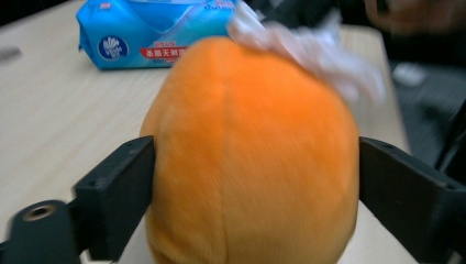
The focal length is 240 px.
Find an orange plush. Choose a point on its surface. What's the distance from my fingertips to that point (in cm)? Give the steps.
Where the fingertips would meet: pixel (253, 147), depth ≈ 11.4 cm
Orange plush: pixel (250, 123), depth ≈ 7.5 cm
Forward = object depth - fingertip depth = 7.5 - 11.4 = -3.9 cm
Right of the fingertips ≈ -0.4 cm
Down from the fingertips ≈ -1.0 cm
Straight-line distance = √(forward² + right² + down²) = √((-3.9)² + (-0.4)² + (-1.0)²) = 4.0 cm
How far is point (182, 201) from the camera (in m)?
0.075
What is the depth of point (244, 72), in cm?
8.3
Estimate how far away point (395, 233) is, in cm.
7.5
